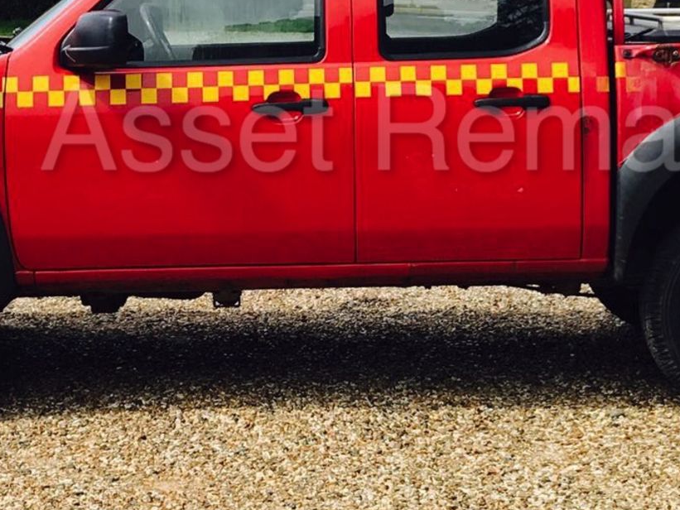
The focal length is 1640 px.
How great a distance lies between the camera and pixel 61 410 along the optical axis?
6160 millimetres

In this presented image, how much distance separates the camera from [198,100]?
578 cm

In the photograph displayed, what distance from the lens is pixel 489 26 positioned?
5880 millimetres

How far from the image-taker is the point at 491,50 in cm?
586

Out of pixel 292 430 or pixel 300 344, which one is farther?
pixel 300 344

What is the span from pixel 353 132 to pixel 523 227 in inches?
27.8

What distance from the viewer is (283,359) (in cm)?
695

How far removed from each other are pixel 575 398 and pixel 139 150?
192 cm

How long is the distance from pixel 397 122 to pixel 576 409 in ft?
4.22

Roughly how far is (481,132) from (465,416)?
1.06 meters

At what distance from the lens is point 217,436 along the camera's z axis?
19.1 feet

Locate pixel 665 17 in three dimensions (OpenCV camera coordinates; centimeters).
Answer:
(132, -96, 660)

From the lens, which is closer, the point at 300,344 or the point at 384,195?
the point at 384,195

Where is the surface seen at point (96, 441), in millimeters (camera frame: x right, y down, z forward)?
(-845, 645, 5758)

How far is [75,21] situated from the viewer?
227 inches

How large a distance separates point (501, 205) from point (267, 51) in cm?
100

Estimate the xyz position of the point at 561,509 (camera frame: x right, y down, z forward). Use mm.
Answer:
(672, 770, 5057)

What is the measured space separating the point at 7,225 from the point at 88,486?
106cm

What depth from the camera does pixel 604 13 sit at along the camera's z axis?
5.85 meters

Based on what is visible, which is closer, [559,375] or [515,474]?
[515,474]

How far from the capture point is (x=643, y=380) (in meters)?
6.59
